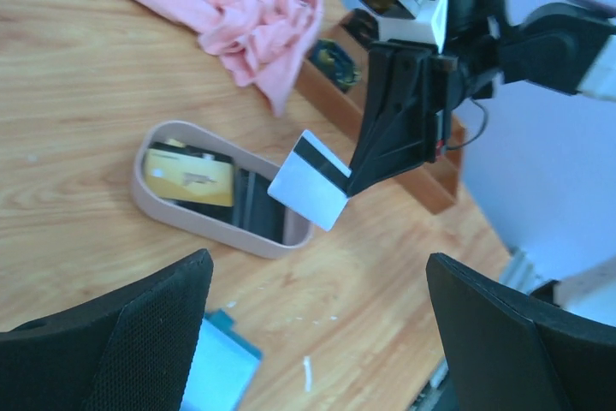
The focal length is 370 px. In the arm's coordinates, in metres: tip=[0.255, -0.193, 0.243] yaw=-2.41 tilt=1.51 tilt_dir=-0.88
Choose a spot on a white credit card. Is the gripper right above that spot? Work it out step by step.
White credit card: pixel (307, 184)
Spot straight below the gripper: (165, 365)
Offset right in the image ~ 0.038 m
Offset up in the image ~ 0.108 m
Image right, in the arm's axes = (cos(yaw), sin(yaw)) = (cos(-2.41), sin(-2.41)) = (-0.744, -0.668)
Image up, in the arm's axes = (-sin(yaw), cos(yaw)) = (0.668, -0.744)
Move = offset right * image right + offset up * image up = 0.038 * (-0.744, -0.668) + 0.108 * (0.668, -0.744) = (0.044, -0.106) m
New position = tip + move = (0.255, -0.193) + (0.044, -0.106) = (0.299, -0.299) m
Length of the move = sqrt(0.044**2 + (-0.106)**2) = 0.115 m
Lined up (within 0.02 m)? 0.115 >= 0.02, so no
